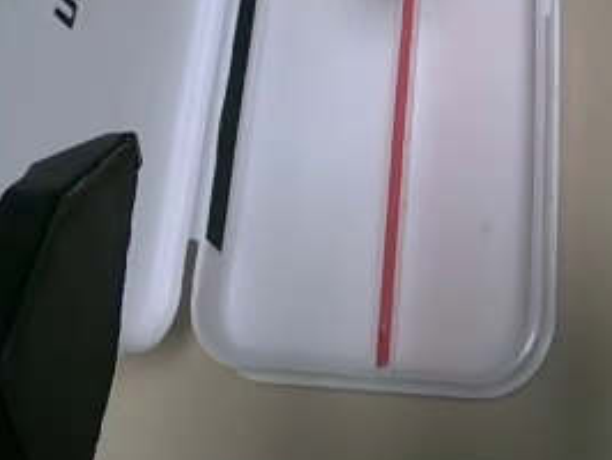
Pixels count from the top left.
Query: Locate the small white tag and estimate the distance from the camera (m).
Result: I'd need a view that shows the small white tag, and this one doesn't.
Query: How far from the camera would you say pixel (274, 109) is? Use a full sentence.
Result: The estimated depth of pixel (274, 109) from the camera is 0.242 m.
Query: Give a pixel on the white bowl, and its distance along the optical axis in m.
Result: There isn't a white bowl in this view.
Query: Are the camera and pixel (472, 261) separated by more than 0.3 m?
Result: no
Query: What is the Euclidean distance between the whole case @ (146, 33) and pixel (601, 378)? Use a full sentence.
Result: The distance of the whole case @ (146, 33) from pixel (601, 378) is about 0.138 m.
